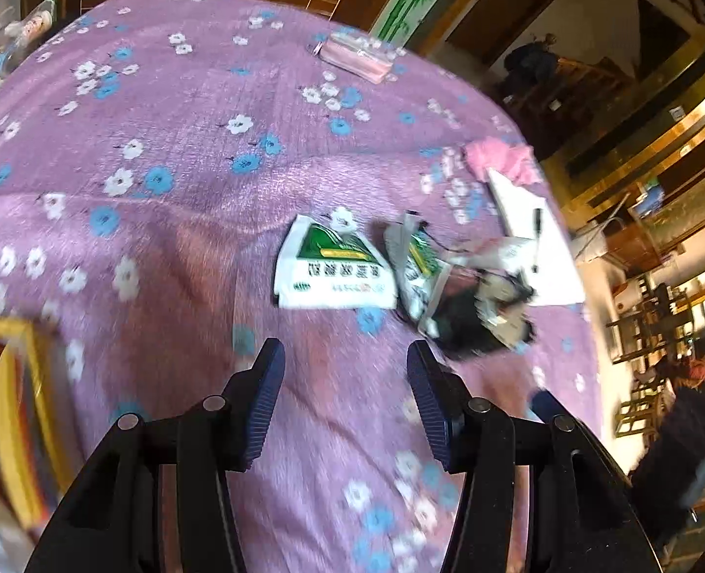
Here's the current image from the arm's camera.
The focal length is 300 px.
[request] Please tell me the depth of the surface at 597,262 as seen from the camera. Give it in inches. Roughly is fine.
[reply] approx. 95 in
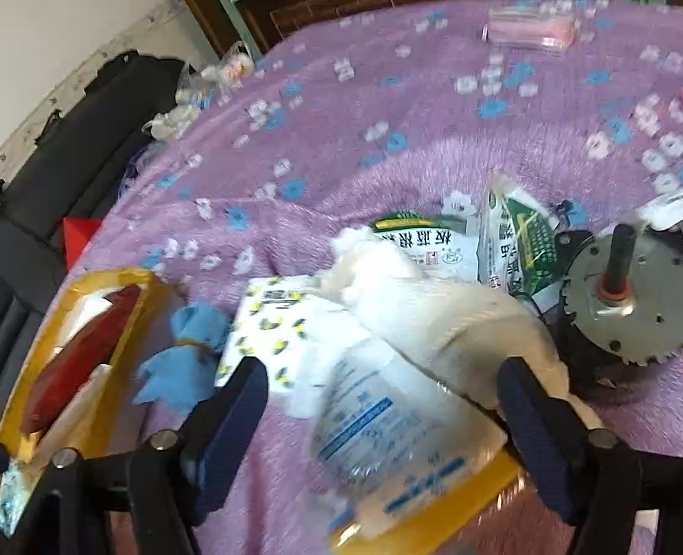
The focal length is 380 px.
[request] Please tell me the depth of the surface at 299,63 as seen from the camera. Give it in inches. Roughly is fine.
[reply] approx. 20 in
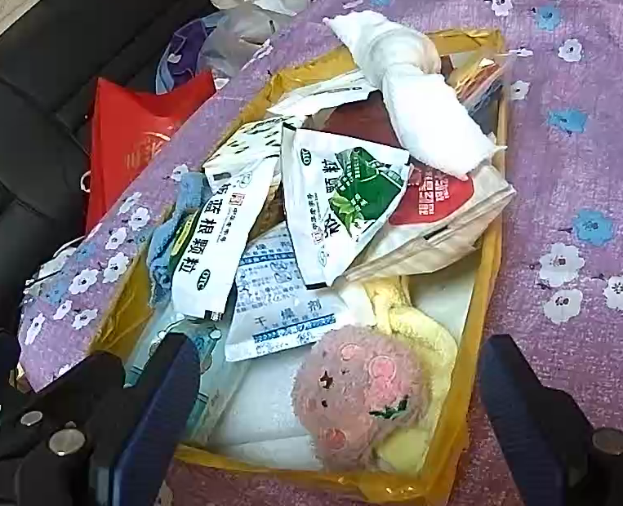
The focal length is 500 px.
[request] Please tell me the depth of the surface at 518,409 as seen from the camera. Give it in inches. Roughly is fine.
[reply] approx. 4 in
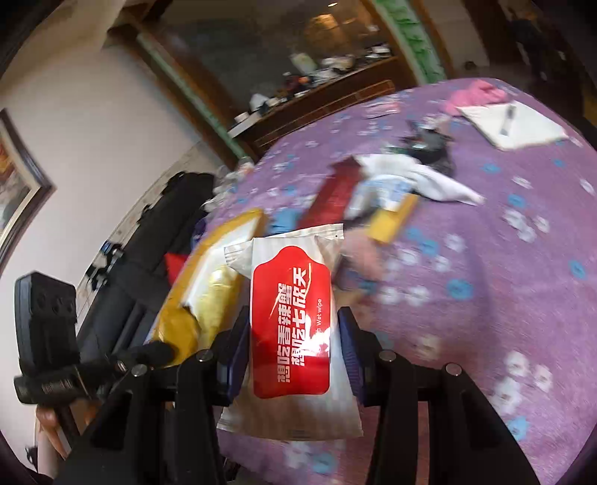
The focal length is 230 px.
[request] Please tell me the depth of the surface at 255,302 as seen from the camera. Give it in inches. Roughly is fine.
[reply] approx. 4 in
